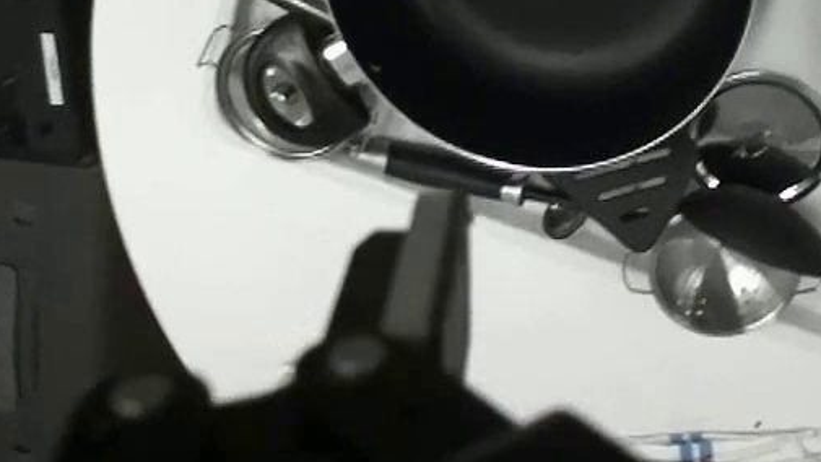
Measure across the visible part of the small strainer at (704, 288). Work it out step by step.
Real size ≈ 6.5 cm
Endpoints: (687, 328), (724, 246)
Size in pixels = √((724 − 687)² + (328 − 246)²) = 90 px
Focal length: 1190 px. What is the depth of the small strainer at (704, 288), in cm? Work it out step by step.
Depth = focal length × real size ÷ size in pixels = 1190 × 6.5 ÷ 90 = 85.9 cm
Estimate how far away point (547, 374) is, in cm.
91.8
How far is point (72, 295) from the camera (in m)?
1.58
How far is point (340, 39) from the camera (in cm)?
73.6
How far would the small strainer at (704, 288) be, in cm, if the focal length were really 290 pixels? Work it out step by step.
Depth = focal length × real size ÷ size in pixels = 290 × 6.5 ÷ 90 = 20.9 cm
